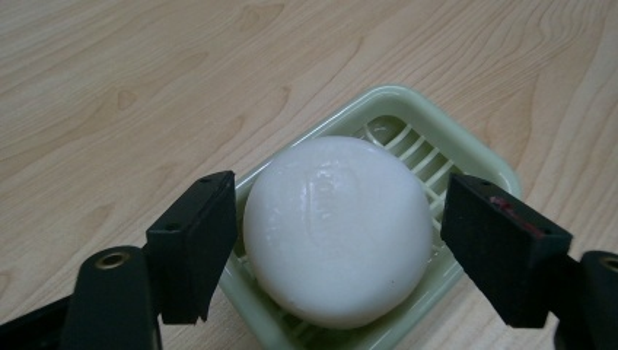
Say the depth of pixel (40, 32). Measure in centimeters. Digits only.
21.3
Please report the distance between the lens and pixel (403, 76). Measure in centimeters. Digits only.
19.7
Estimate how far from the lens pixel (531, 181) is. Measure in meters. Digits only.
0.165
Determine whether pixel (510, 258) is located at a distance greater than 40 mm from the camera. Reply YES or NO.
YES
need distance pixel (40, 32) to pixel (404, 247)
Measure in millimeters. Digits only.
269
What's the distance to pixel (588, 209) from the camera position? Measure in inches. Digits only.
6.2
